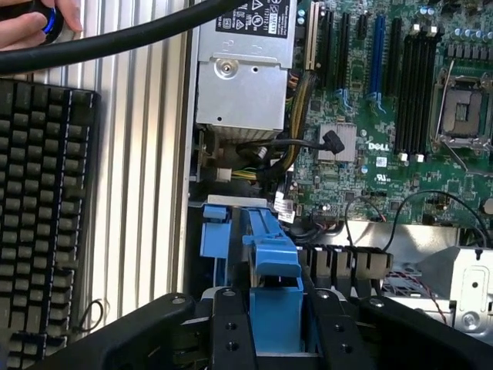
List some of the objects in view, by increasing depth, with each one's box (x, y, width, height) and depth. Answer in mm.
1. silver power supply: [196, 0, 101, 143]; 210 mm
2. black keyboard: [0, 79, 100, 290]; 337 mm
3. green motherboard: [290, 0, 203, 225]; 357 mm

